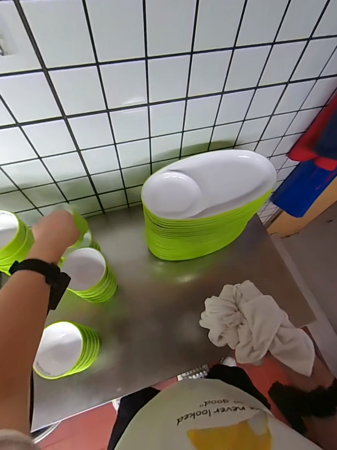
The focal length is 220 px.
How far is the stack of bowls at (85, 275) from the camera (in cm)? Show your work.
Edges: (61, 270), (111, 270)
Actual span ≈ 13.9 cm
Span in pixels = 111 - 61 = 50 px
Depth = focal length · actual span / span in pixels = 220 · 13.9 / 50 = 61.2 cm
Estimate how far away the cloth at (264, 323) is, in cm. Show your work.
Edges: (208, 298), (311, 374)
Actual span ≈ 24.8 cm
Span in pixels = √((311 - 208)² + (374 - 298)²) = 128 px
Depth = focal length · actual span / span in pixels = 220 · 24.8 / 128 = 42.6 cm
